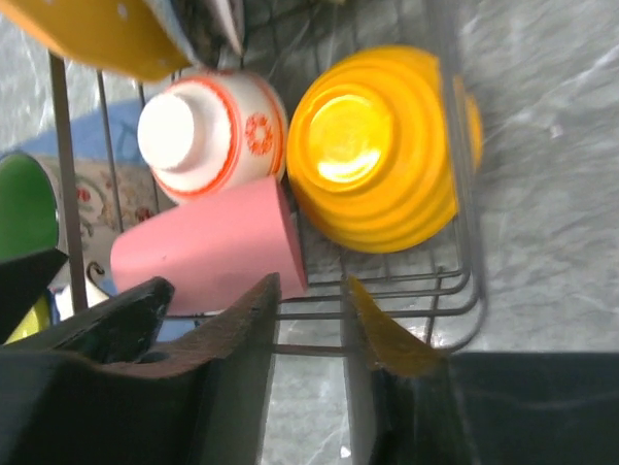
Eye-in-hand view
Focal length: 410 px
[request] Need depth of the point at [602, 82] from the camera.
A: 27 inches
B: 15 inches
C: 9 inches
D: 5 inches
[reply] C
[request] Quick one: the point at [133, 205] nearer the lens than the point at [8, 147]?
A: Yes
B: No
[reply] A
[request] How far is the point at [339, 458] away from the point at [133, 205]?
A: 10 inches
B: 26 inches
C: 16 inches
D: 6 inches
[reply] A
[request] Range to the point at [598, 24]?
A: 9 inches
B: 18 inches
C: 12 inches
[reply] A
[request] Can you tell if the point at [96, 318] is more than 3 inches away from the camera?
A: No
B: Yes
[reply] B
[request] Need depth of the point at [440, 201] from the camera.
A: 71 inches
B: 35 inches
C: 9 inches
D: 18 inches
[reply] C
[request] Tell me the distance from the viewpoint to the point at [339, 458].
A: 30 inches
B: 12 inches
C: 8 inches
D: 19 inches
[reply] B
